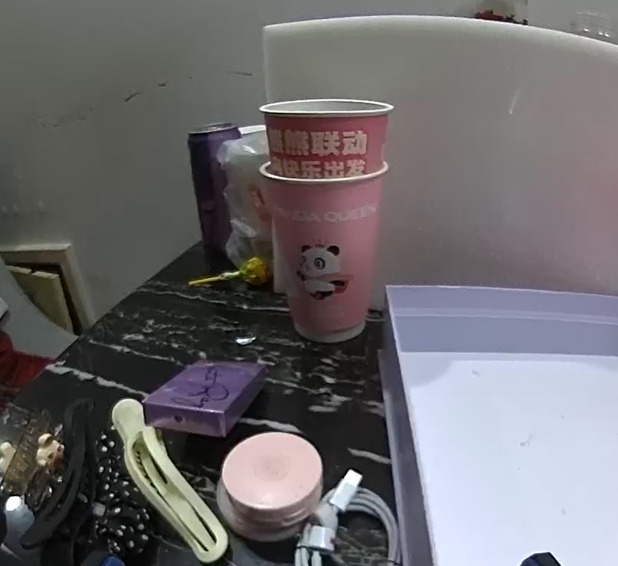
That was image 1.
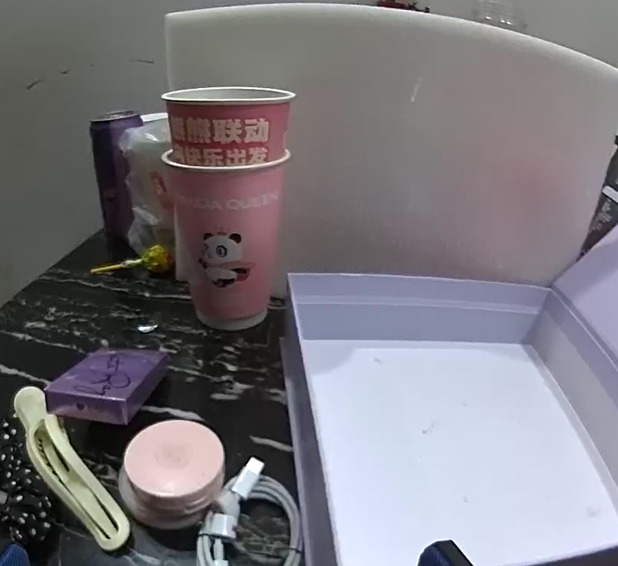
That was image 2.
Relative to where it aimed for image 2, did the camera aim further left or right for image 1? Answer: left
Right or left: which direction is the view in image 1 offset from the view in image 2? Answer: left
